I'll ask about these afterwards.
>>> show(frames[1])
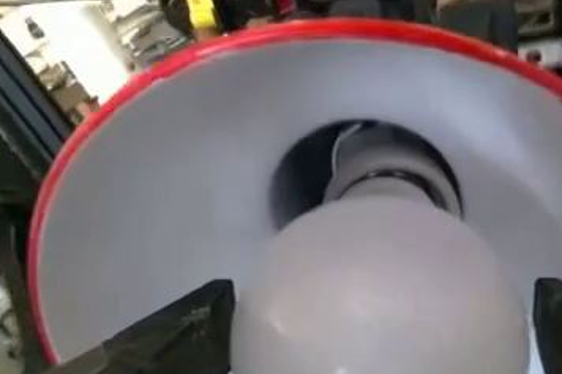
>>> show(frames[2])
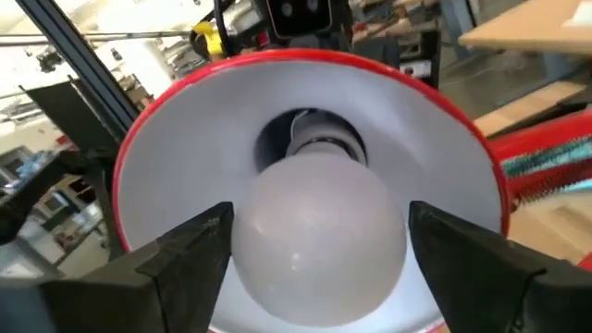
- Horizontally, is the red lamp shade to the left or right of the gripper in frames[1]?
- left
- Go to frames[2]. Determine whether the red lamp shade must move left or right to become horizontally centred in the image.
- right
